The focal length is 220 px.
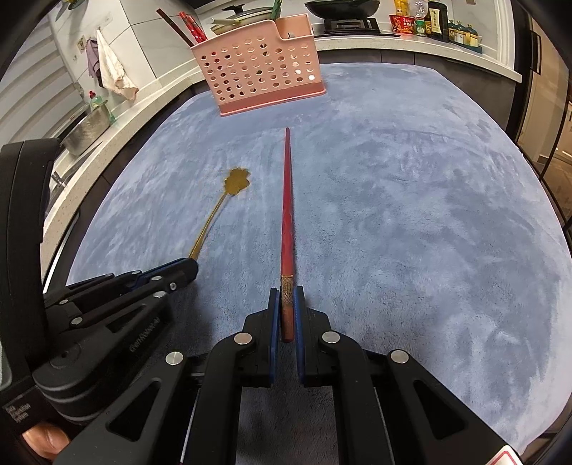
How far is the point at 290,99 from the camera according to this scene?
0.30 meters

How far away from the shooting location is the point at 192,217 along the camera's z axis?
8.05 inches

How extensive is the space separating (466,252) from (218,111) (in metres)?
0.44

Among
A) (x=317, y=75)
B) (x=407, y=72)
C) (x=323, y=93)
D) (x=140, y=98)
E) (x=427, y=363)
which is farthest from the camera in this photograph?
(x=140, y=98)

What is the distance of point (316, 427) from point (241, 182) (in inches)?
8.35

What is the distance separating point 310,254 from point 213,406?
11.8 cm

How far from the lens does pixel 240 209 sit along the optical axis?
19.2 cm

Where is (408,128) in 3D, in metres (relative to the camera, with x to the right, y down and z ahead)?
(0.140, -0.130, 0.204)

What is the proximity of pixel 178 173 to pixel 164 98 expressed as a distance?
0.49 m

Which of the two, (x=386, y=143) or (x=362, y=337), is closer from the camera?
(x=362, y=337)

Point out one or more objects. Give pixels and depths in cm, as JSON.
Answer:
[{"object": "red chopstick", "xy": [287, 200], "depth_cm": 17.8}, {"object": "pink basket", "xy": [261, 68], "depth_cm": 25.6}]

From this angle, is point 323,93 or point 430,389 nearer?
point 430,389

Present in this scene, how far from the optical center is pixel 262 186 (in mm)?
201

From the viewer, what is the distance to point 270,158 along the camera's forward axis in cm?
22.2

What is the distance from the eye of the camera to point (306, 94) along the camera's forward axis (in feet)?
0.97

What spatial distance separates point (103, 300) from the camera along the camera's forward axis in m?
0.11

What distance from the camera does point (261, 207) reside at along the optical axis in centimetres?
18.7

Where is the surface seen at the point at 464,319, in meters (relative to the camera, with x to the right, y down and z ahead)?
(0.110, 0.049, 0.098)
